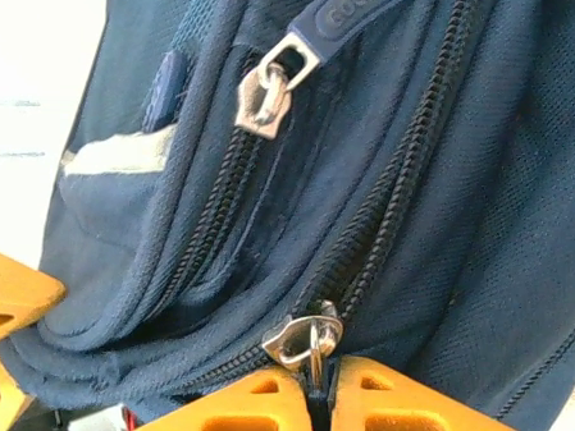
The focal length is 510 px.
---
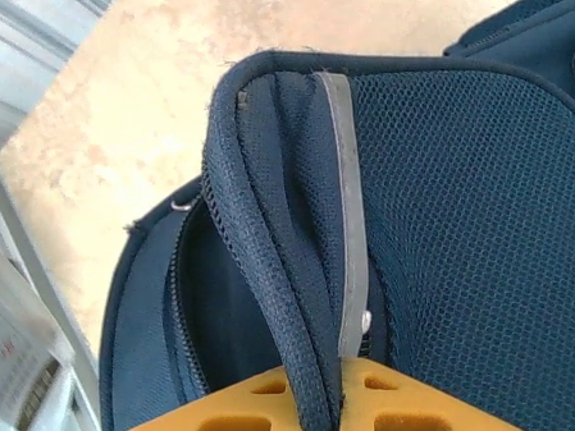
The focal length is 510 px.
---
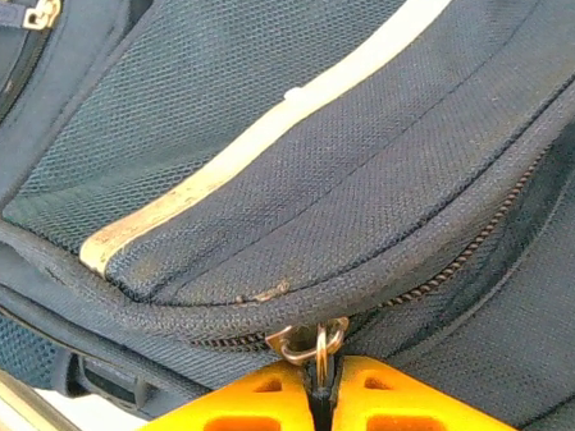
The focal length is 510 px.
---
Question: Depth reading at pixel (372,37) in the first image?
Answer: 8.9 centimetres

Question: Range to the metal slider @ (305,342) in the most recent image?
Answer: 10.6 centimetres

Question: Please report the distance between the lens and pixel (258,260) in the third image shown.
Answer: 11.8 centimetres

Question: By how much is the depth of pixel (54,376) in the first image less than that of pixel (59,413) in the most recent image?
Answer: 14.9 centimetres

